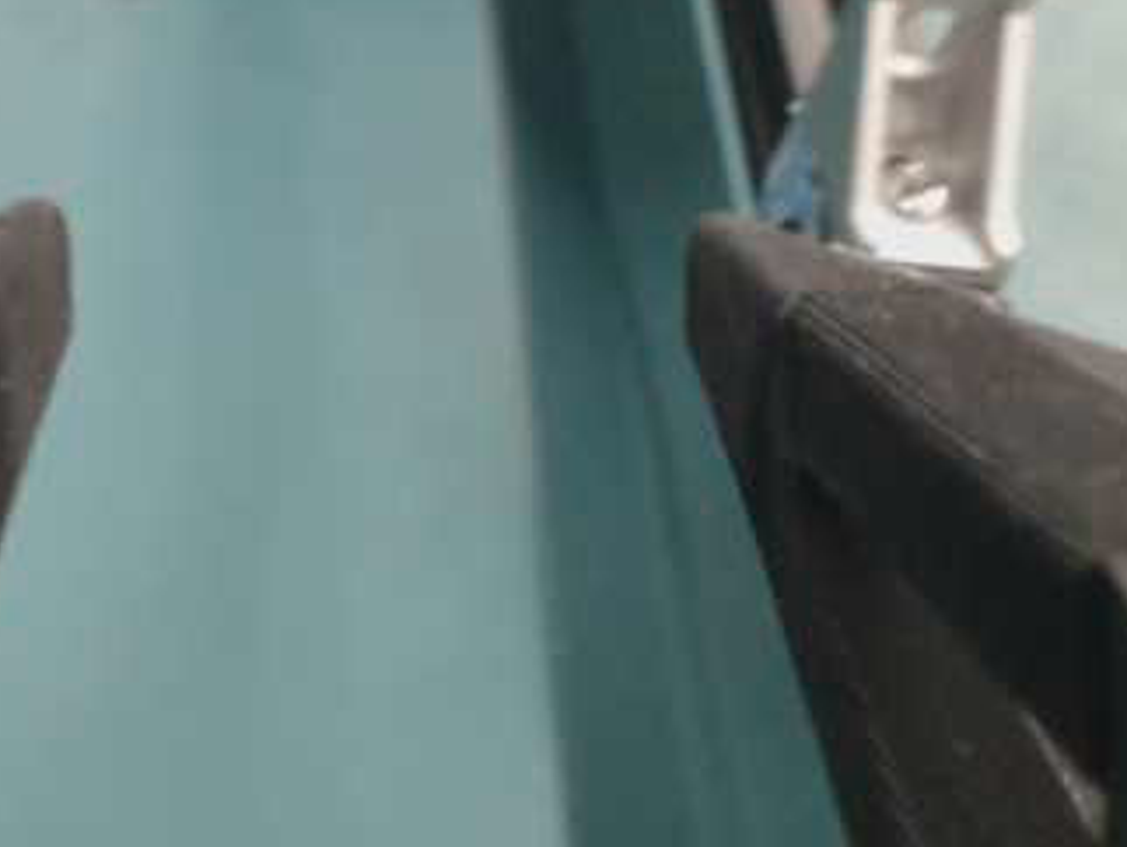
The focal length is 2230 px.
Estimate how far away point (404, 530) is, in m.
0.258
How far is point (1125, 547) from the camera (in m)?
0.093
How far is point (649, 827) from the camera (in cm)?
23.5
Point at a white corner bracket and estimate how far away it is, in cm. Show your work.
Location: (925, 113)
Edge pixels: (822, 67), (1024, 125)
Span in the image = √((1024 - 822)² + (125 - 67)²) = 210 px
Physical span ≈ 2.3 cm
Distance = focal length × physical span / span in the image = 2230 × 2.3 / 210 = 24.4 cm
